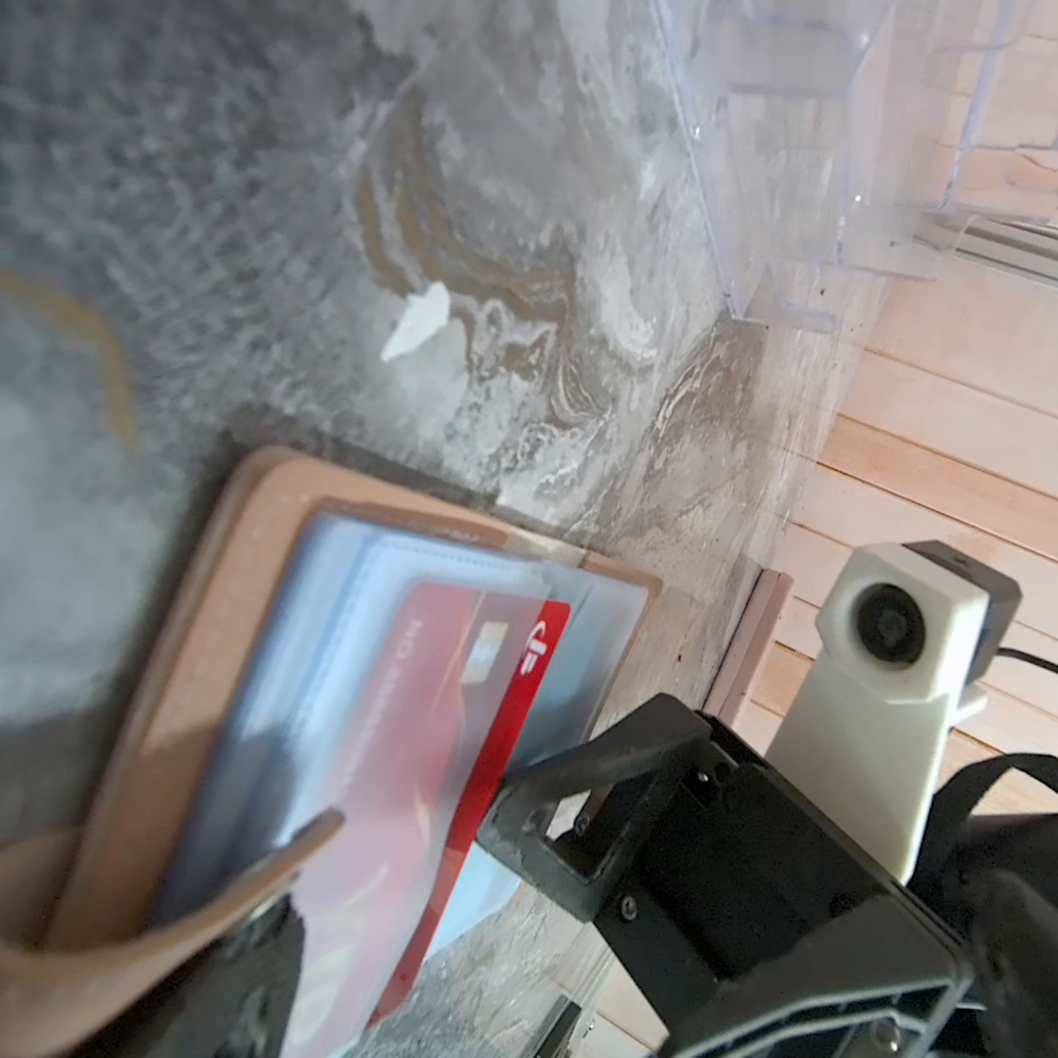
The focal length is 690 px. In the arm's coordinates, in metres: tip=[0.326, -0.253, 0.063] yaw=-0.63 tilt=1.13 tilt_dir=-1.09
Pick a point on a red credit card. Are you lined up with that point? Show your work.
Red credit card: pixel (455, 731)
Where the gripper would land if lowered straight down: (384, 777)
Offset right in the picture ≈ 0.013 m
Offset up in the picture ≈ -0.010 m (measured in the arm's xy plane; from this camera angle, the point appears above the landing spot)
Picture right, in the arm's axes = (cos(yaw), sin(yaw)) = (cos(-0.63), sin(-0.63)) = (0.808, -0.589)
Picture up, in the arm's axes = (-sin(yaw), cos(yaw)) = (0.589, 0.808)
Move = offset right × picture right + offset up × picture up = 0.013 × (0.808, -0.589) + (-0.010) × (0.589, 0.808) = (0.005, -0.016) m
New position = tip + move = (0.326, -0.253) + (0.005, -0.016) = (0.331, -0.269) m
Length of the move = √(0.005² + (-0.016)²) = 0.017 m
Lined up (within 0.02 m)? 0.017 < 0.02, so yes
